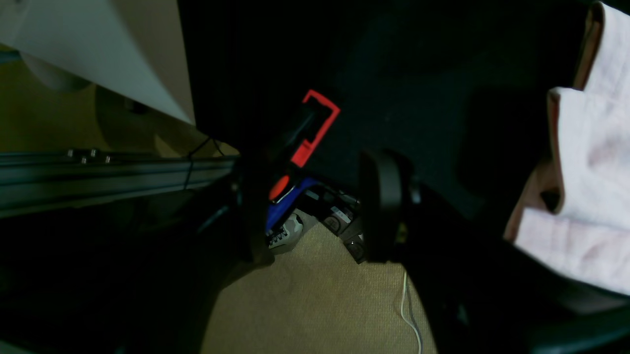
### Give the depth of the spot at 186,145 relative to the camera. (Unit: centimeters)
124.7cm

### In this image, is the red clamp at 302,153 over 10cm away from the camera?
Yes

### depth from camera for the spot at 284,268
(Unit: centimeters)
109.3cm

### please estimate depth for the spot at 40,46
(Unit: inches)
11.9in

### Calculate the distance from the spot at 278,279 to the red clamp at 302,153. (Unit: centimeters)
101.0cm

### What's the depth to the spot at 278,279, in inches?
43.5in

